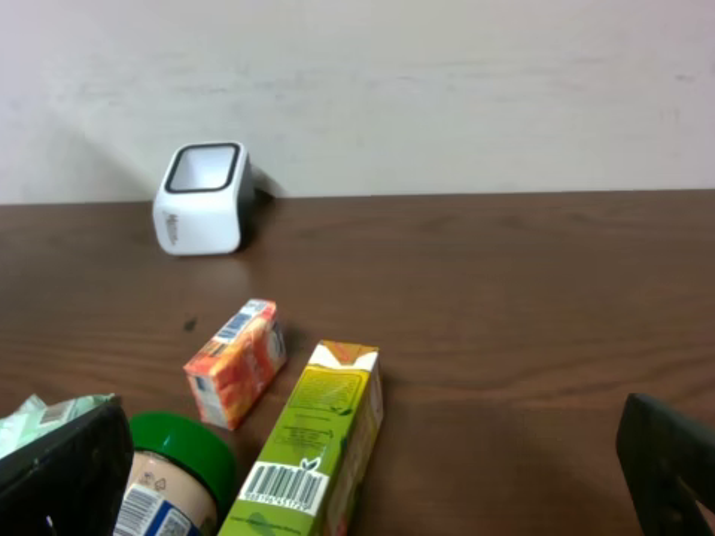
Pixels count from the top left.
Prompt: Depth-wise, the point at x=592, y=97 or the point at x=90, y=444: which comes first?
Response: point at x=90, y=444

Prompt: distance camera the point at x=93, y=60
(Unit: cm) Leave out the unit.
Response: 56.6

Prompt: does the camera sit more than 61 cm from the point at x=236, y=308
True or false?
Response: false

Prompt: Compute the depth of the point at x=309, y=472 in camera coordinates. (Unit: cm) Leave out the unit.
Response: 21.0

